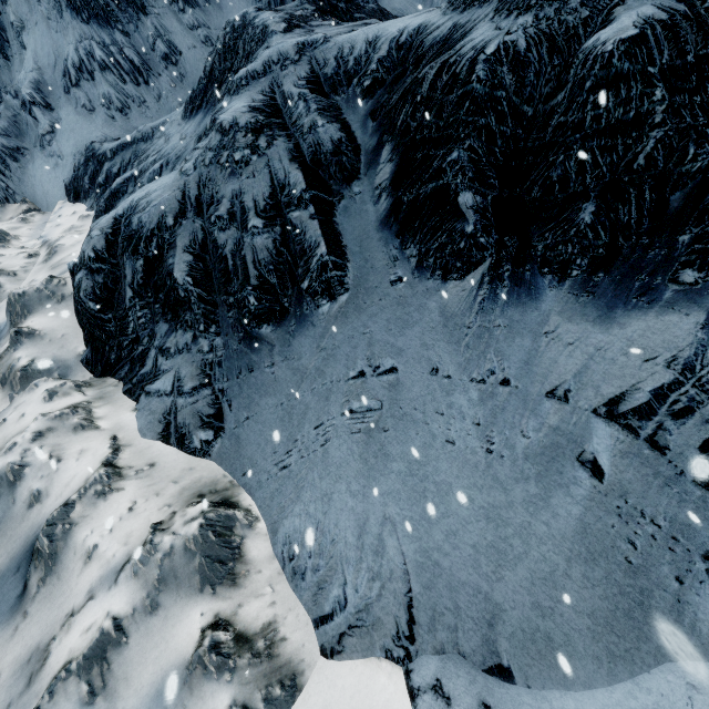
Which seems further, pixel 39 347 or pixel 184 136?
pixel 184 136

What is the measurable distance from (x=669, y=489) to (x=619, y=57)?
371 centimetres

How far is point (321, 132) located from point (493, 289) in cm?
389

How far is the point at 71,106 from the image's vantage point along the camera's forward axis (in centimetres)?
1397

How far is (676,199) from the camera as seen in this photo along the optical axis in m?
3.15

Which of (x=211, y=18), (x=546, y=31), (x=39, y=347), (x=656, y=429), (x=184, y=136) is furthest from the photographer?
(x=211, y=18)

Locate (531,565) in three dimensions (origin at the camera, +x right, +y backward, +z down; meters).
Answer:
(1.35, -2.71, 1.61)

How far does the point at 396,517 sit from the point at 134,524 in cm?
249

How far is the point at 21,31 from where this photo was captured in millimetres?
14391

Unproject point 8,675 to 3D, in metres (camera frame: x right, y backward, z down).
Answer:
(-2.79, -2.86, 2.59)

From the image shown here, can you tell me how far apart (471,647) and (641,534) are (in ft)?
4.91

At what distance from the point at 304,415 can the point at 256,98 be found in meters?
5.95

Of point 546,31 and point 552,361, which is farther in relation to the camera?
point 546,31

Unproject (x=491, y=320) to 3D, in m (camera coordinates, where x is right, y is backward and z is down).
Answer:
(1.42, -3.69, -0.35)

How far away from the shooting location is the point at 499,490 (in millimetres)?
2994

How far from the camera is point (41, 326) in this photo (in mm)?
6344

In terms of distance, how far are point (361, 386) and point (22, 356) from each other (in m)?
6.00

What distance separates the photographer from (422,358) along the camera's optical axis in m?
3.79

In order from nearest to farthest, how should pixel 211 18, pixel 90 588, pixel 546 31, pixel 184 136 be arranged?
pixel 90 588 → pixel 546 31 → pixel 184 136 → pixel 211 18

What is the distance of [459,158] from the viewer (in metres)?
4.13

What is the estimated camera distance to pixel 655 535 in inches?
99.8

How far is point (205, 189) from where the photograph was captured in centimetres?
576

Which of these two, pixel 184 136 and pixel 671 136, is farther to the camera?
pixel 184 136
